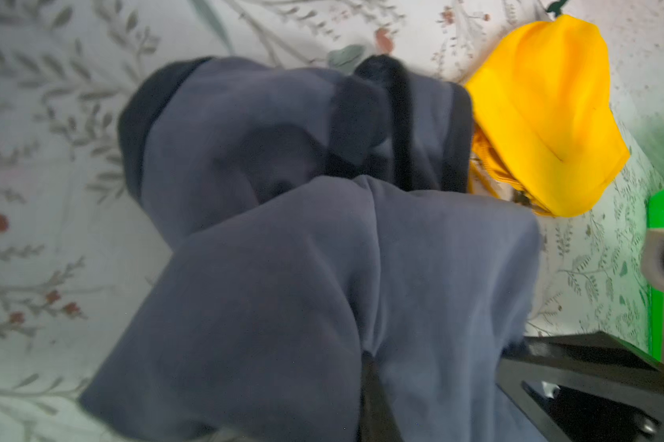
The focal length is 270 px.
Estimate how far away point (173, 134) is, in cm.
10.0
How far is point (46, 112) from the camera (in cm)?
9.1
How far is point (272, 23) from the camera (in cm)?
13.0
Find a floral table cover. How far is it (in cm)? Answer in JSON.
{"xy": [79, 38], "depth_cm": 9.6}
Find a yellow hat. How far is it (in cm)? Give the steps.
Pixel: (539, 86)
Edges: (524, 25), (578, 214)
Span in the image = √((578 - 524)² + (214 - 25)²) = 197 px
Actual span ≈ 16.8 cm
Depth = focal length · actual span / span in the image = 270 · 16.8 / 197 = 23.0 cm
